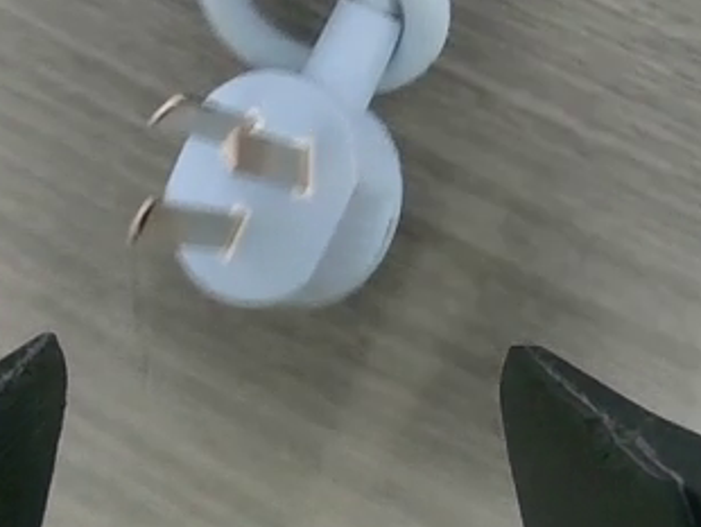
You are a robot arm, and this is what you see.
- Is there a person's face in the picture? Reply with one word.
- No
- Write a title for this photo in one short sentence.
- A white three-pin plug lies on a grey-brown surface between two dark gripper fingers.
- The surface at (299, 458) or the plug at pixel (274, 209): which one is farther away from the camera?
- The surface at (299, 458)
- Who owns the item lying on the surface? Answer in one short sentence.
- The photo doesn't show who owns it, so I can't tell.
